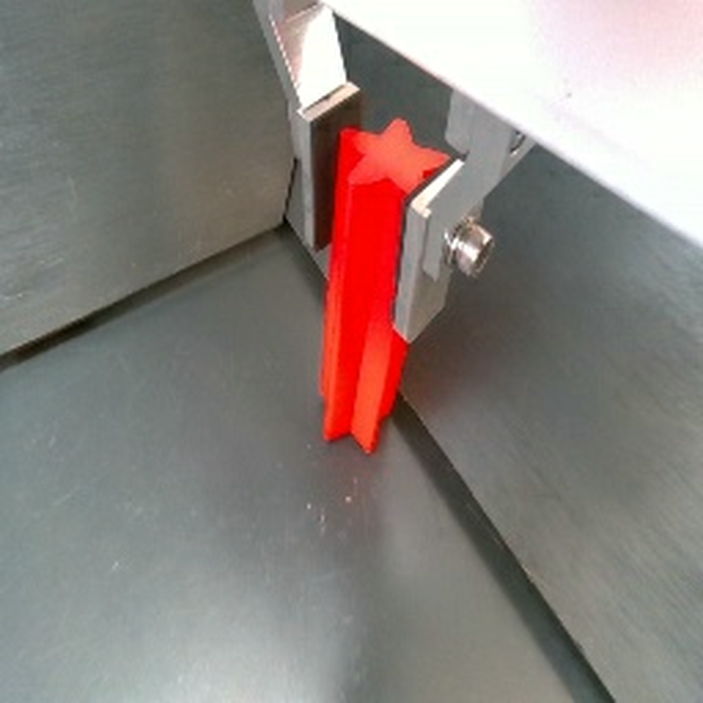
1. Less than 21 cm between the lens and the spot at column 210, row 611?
Yes
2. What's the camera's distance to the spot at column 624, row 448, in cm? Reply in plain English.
Depth: 15.1 cm.
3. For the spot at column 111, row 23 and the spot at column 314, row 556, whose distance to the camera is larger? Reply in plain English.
That would be the spot at column 111, row 23.
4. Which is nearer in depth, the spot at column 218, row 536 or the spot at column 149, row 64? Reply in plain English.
The spot at column 218, row 536 is closer.
